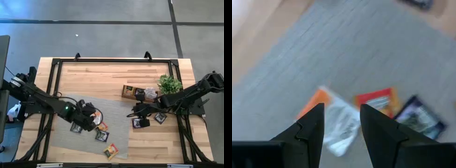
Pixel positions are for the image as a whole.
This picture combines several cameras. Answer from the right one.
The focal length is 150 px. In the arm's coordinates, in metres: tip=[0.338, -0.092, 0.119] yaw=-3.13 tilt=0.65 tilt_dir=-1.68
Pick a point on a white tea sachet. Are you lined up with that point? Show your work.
White tea sachet: pixel (339, 123)
Going straight down, the gripper lands at: (331, 121)
Offset right in the picture ≈ 0.012 m
Offset up in the picture ≈ -0.002 m
Picture right, in the arm's axes = (cos(yaw), sin(yaw)) = (cos(-3.13), sin(-3.13)) = (-1.000, -0.012)
Picture up, in the arm's axes = (-sin(yaw), cos(yaw)) = (0.012, -1.000)
Move = offset right * picture right + offset up * picture up = 0.012 * (-1.000, -0.012) + (-0.002) * (0.012, -1.000) = (-0.012, 0.002) m
New position = tip + move = (0.338, -0.092) + (-0.012, 0.002) = (0.326, -0.090) m
Distance to move = sqrt((-0.012)^2 + 0.002^2) = 0.012 m
Lined up (within 0.02 m)? 0.012 < 0.02, so yes
